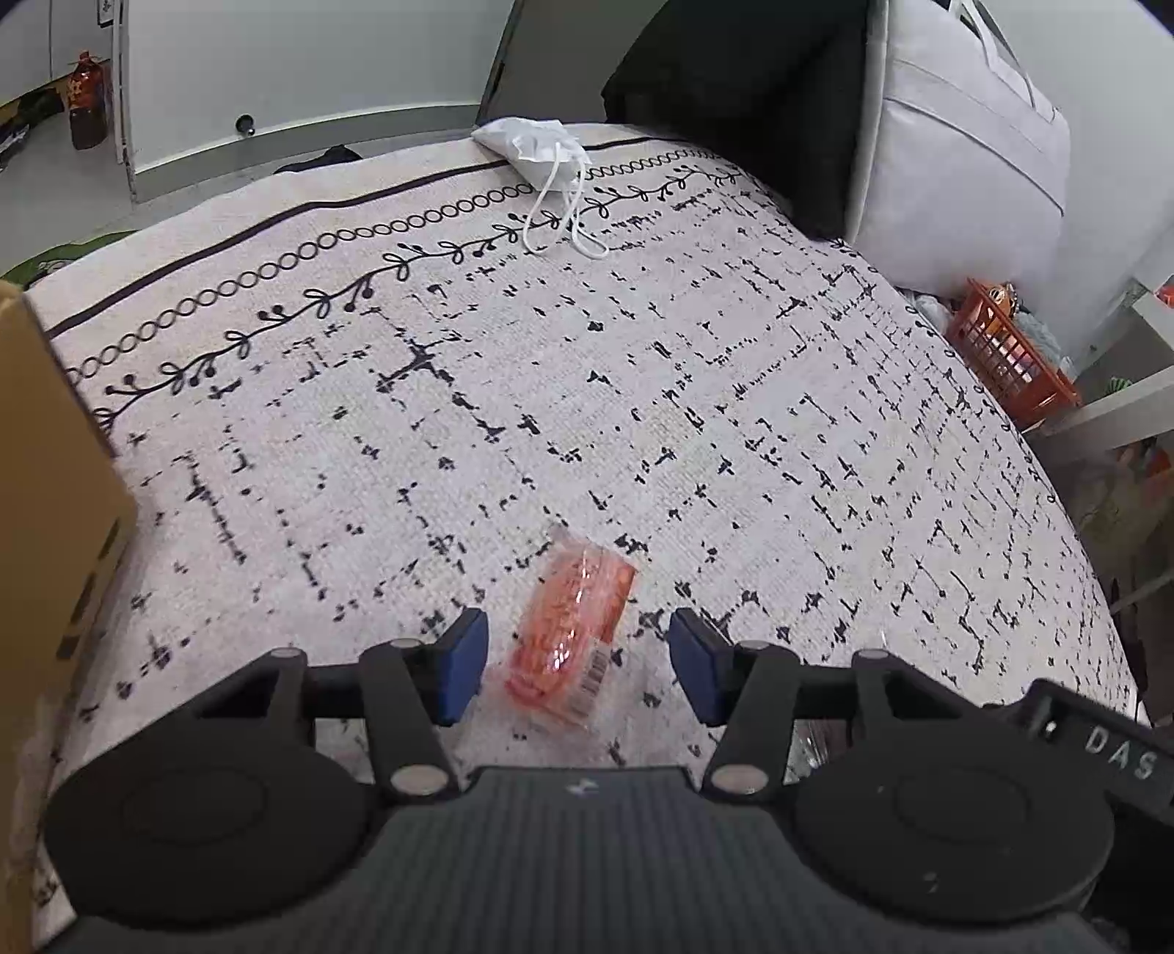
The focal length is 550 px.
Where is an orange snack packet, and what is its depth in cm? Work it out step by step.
Position in the image: (569, 632)
Edge pixels: (540, 711), (596, 544)
Apparent size = sqrt((596 - 540)^2 + (711 - 544)^2) = 176 px
True size ≈ 5.6 cm
Depth = focal length * true size / apparent size = 550 * 5.6 / 176 = 17.5 cm
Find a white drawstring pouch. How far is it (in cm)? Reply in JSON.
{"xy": [536, 144], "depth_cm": 26.9}
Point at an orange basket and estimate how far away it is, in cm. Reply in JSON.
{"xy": [1006, 353], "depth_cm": 35.1}
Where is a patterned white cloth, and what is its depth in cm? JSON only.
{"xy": [661, 368], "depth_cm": 24.7}
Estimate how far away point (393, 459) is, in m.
0.186
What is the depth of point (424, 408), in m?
0.200
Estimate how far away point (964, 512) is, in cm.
27.9
